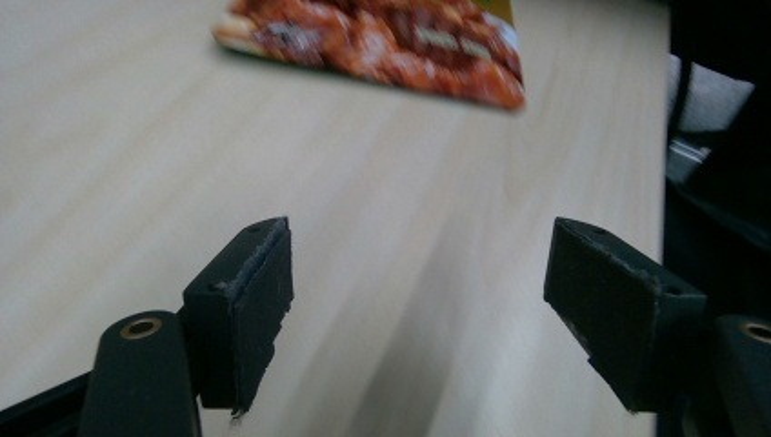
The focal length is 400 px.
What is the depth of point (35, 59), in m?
0.174
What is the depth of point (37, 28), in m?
0.184
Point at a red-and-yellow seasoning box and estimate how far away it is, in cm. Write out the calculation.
Location: (430, 46)
Edge pixels: (259, 54), (517, 54)
Size in pixels = 517 − 259 = 258 px
True size ≈ 14.0 cm
Depth = focal length × true size / size in pixels = 400 × 14.0 / 258 = 21.7 cm
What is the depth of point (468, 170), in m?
0.182
